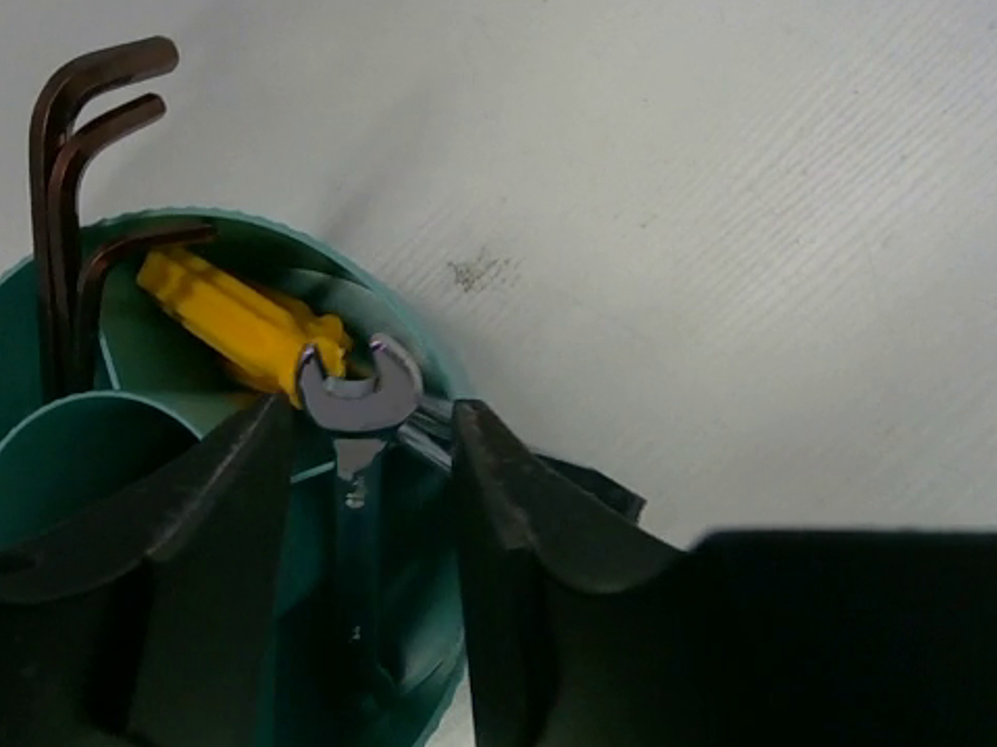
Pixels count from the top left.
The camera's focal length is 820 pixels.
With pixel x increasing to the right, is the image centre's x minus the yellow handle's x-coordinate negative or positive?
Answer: positive
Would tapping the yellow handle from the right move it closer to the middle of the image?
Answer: no
